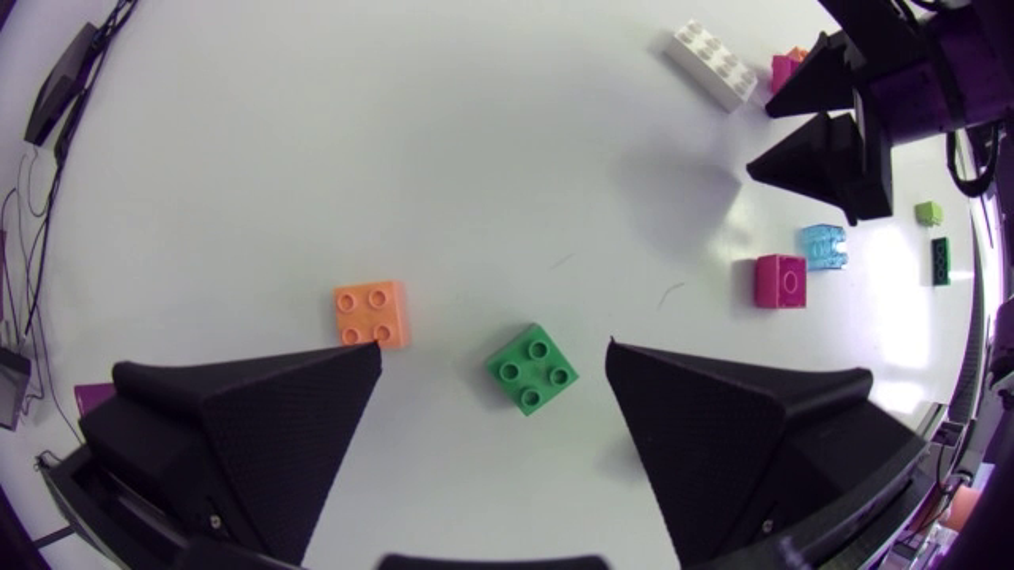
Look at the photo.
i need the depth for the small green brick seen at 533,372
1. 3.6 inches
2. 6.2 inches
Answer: 2
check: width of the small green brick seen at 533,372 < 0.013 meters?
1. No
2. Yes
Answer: 1
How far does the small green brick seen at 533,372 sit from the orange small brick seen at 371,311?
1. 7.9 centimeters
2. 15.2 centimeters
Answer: 1
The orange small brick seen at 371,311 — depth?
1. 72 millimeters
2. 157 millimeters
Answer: 2
